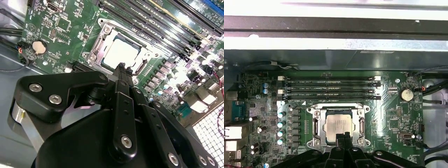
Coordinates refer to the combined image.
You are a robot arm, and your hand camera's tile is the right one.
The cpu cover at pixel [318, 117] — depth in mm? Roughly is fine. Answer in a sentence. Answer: The distance from the camera to the cpu cover at pixel [318, 117] is 221 millimetres.
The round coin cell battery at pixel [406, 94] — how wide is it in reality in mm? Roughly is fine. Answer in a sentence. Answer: To grasp the round coin cell battery at pixel [406, 94], the gripper must open about 23 millimetres.
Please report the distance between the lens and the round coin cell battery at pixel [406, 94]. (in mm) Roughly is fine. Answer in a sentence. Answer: The camera depth at the round coin cell battery at pixel [406, 94] is 227 millimetres.
